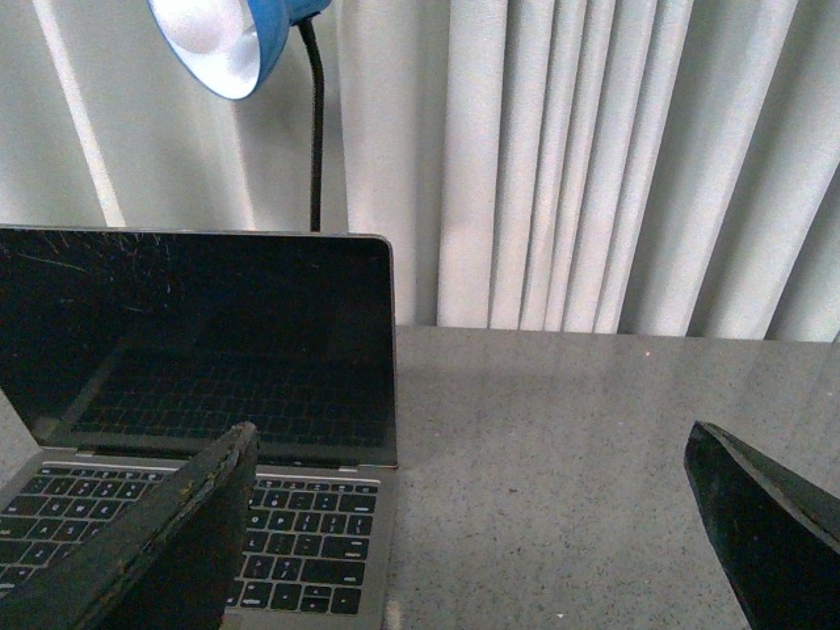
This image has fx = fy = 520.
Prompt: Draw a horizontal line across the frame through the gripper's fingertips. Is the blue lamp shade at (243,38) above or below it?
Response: Above.

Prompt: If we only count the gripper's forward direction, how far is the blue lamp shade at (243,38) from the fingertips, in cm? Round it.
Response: Approximately 33 centimetres.

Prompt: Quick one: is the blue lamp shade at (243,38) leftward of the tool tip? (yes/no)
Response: Yes

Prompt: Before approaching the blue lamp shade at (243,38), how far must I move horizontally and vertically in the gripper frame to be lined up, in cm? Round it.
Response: 13 centimetres to the left; 6 centimetres up.

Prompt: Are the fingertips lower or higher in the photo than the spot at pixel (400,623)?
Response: Higher.

